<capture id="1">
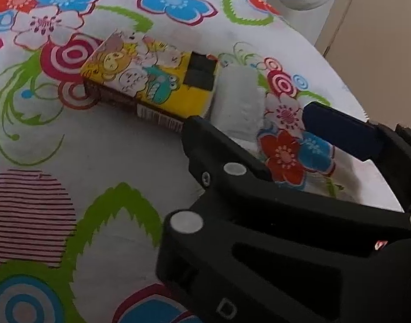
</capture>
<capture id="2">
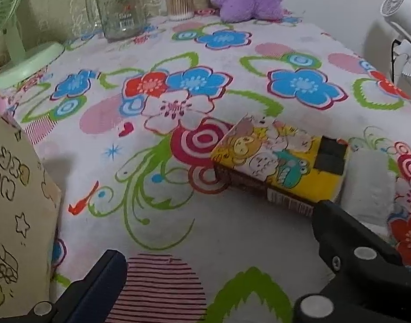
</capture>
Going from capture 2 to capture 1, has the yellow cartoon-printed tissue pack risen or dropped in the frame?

risen

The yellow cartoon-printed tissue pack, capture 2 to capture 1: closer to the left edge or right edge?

left edge

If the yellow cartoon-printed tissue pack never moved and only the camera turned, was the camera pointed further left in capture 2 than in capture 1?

yes

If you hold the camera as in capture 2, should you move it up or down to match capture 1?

down

